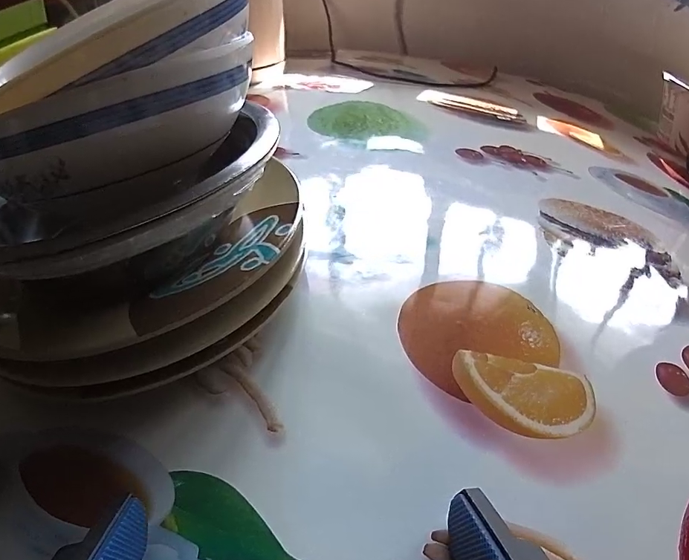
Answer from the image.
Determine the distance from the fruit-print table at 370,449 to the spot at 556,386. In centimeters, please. 7.3
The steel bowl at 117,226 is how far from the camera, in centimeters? 10.5
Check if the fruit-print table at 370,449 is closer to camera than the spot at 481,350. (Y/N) Y
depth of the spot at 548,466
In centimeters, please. 12.4
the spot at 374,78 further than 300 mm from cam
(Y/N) Y
